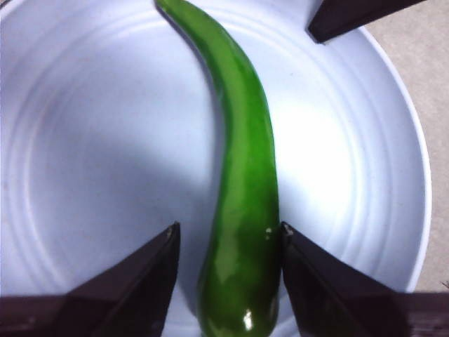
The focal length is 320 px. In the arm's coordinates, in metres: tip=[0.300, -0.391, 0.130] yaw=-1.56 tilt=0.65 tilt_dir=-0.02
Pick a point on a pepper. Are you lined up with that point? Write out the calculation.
Pepper: at (242, 203)
Spot straight below the gripper: (229, 233)
Gap right in the image: about 0.005 m
Gap up in the image: about 0.012 m
Image right, in the arm's axes = (cos(yaw), sin(yaw)) = (cos(-1.56), sin(-1.56)) = (0.011, -1.000)
Image up, in the arm's axes = (-sin(yaw), cos(yaw)) = (1.000, 0.011)
Move = gap right * image right + gap up * image up = 0.005 * (0.011, -1.000) + 0.012 * (1.000, 0.011) = (0.012, -0.005) m
Goal = tip + move = (0.300, -0.391) + (0.012, -0.005) = (0.312, -0.396) m
Length of the move = sqrt(0.012^2 + (-0.005)^2) = 0.013 m
Lined up (within 0.02 m)? 0.013 < 0.02, so yes
